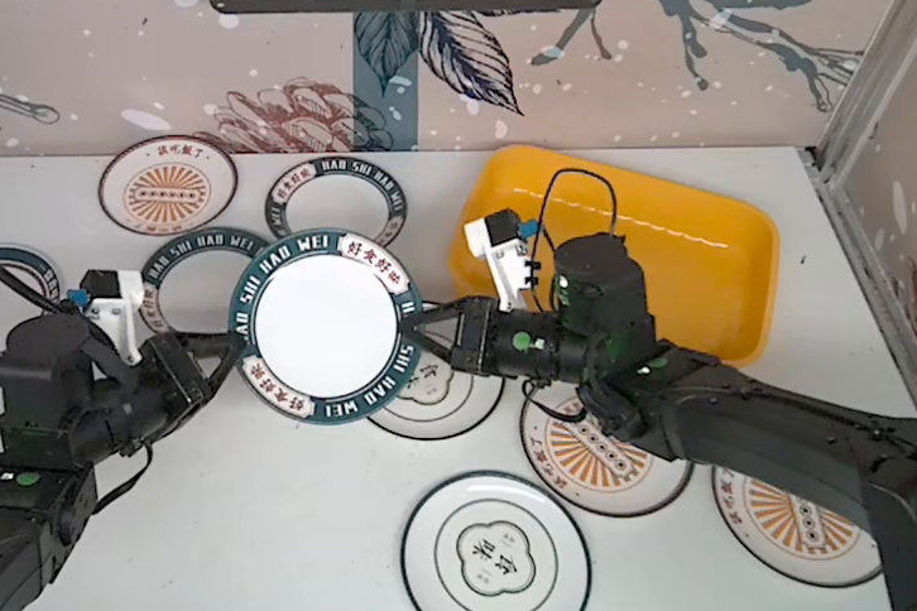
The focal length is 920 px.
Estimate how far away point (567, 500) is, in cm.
90.7
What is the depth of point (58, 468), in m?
0.641
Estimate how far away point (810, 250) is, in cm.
115.0
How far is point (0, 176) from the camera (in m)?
1.225
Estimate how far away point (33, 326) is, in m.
0.670
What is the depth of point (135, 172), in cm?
121.5
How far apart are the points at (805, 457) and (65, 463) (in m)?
0.483
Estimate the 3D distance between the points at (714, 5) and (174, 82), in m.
0.670
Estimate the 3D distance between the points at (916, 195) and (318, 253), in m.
0.754
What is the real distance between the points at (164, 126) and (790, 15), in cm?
79.6
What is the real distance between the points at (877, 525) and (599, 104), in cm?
79.5
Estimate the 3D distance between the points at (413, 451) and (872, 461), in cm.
51.6
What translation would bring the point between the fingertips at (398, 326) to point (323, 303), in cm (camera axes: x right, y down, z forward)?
-6.9, -2.1, -0.1
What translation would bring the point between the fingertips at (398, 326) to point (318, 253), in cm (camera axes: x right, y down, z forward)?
-7.4, -6.8, 0.7
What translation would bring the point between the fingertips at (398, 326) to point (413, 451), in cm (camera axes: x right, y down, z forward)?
2.2, 14.1, 10.7
